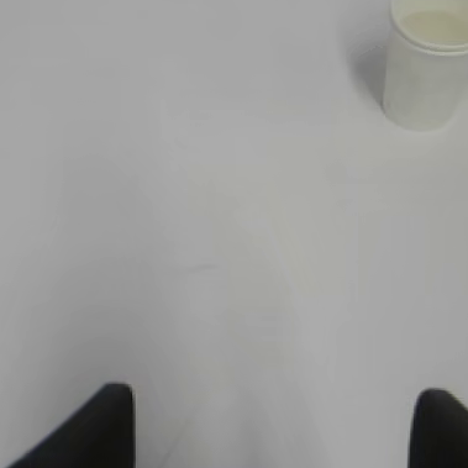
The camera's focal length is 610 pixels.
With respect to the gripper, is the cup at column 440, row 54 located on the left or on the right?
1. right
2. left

1. right

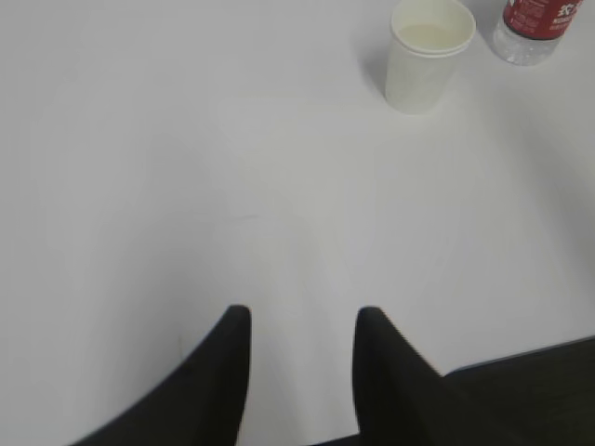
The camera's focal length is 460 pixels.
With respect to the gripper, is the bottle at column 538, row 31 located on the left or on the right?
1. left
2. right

2. right

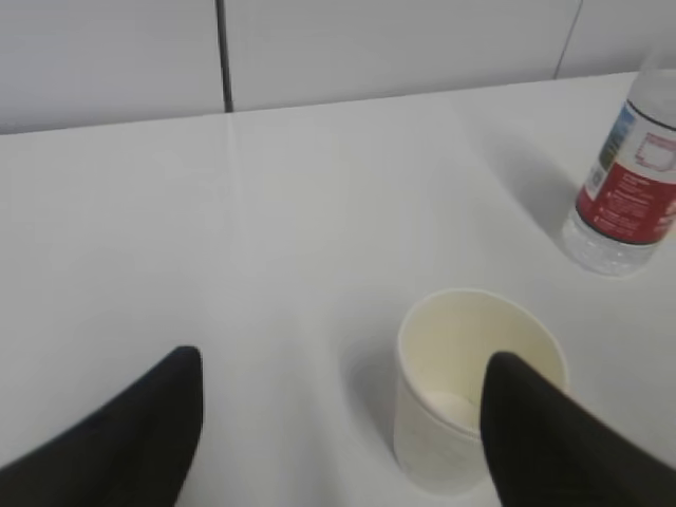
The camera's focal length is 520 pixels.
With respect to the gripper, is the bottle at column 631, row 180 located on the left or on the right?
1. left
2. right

2. right

